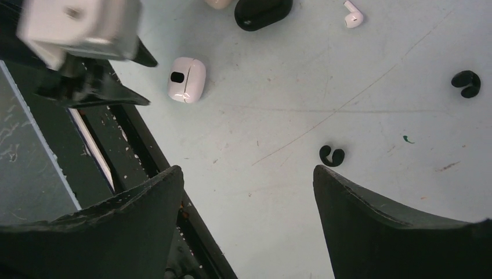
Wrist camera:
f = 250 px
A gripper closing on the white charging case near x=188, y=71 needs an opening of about 4cm.
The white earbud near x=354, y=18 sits 26cm from the camera.
